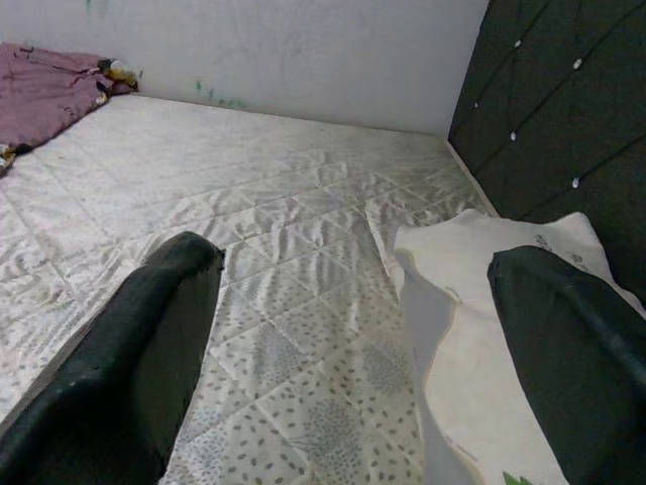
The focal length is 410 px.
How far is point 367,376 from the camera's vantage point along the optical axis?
559 millimetres

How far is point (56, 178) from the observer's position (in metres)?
0.864

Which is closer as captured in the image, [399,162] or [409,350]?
[409,350]

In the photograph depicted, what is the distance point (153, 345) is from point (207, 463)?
0.438 metres

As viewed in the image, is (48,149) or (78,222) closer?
(78,222)

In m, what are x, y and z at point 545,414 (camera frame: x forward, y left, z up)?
(0.082, -0.044, -0.035)

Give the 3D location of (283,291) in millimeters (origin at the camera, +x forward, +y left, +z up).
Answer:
(670, 65, -85)

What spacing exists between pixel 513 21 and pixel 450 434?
101.4cm

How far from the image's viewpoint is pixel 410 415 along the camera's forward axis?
1.705ft

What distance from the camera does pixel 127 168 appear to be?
93.6 centimetres

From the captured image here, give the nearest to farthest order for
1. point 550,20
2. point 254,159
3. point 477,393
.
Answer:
point 477,393
point 550,20
point 254,159

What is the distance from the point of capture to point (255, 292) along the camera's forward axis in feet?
2.158

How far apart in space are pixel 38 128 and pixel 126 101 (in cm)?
33.3

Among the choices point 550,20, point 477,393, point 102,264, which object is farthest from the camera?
point 550,20

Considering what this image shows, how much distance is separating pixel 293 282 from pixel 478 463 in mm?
398

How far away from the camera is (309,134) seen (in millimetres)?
1251

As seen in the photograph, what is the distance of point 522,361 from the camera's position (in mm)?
91

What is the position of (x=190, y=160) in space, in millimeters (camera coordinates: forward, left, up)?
(1011, 326, 193)

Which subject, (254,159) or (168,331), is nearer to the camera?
(168,331)

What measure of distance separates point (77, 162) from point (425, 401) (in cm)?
88.8

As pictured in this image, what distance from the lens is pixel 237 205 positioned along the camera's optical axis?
866 mm

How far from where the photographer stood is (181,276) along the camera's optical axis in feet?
0.249

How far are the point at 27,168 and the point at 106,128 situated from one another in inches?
10.48
